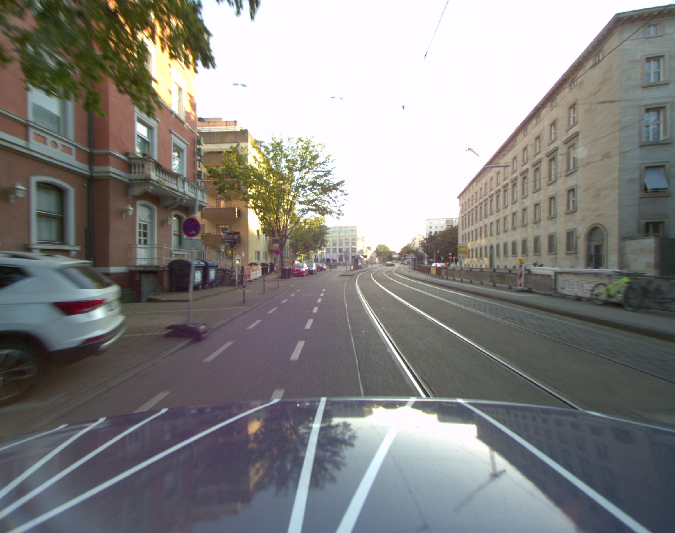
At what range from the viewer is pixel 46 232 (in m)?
8.53

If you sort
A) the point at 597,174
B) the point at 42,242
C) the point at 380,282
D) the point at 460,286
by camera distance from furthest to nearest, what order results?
the point at 597,174 → the point at 380,282 → the point at 460,286 → the point at 42,242

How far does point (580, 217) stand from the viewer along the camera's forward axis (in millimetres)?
26171

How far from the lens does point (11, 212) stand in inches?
286

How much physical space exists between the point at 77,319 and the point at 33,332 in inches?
14.4

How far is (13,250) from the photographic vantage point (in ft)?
24.0

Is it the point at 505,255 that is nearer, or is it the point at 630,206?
the point at 630,206

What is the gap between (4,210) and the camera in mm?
7084

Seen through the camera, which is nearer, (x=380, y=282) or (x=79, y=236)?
(x=79, y=236)

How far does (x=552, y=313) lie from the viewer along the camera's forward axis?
796cm

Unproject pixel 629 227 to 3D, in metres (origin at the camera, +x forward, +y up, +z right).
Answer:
(21.65, 3.01, 22.42)

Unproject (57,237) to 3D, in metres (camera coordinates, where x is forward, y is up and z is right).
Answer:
(8.86, 1.02, -10.00)

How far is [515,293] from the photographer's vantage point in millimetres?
12058

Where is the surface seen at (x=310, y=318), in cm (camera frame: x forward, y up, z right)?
(786, -155, -85)

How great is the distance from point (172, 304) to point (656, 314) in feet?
45.9

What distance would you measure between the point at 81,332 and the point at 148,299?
7.62 metres

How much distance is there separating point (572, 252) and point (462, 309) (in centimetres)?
2629

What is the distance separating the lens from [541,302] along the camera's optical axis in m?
9.82

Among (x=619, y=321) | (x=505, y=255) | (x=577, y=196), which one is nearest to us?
(x=619, y=321)

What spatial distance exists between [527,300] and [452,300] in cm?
256

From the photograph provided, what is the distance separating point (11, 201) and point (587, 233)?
36.8 meters

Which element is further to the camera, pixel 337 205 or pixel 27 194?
pixel 337 205

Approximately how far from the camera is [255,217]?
98.1 ft
